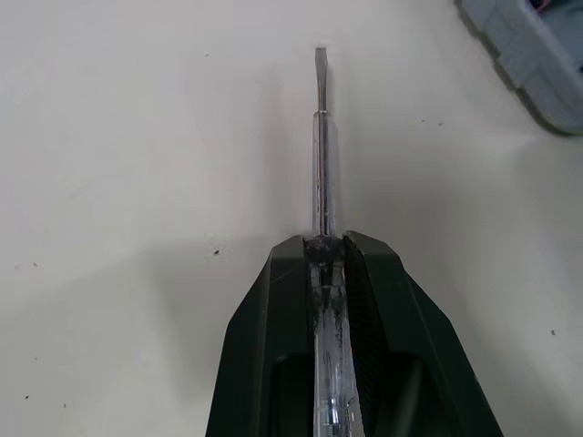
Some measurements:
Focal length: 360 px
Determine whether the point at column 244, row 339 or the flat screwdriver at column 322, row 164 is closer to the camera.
The point at column 244, row 339
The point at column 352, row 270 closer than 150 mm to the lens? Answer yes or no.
Yes
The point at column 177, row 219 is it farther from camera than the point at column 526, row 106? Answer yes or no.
No
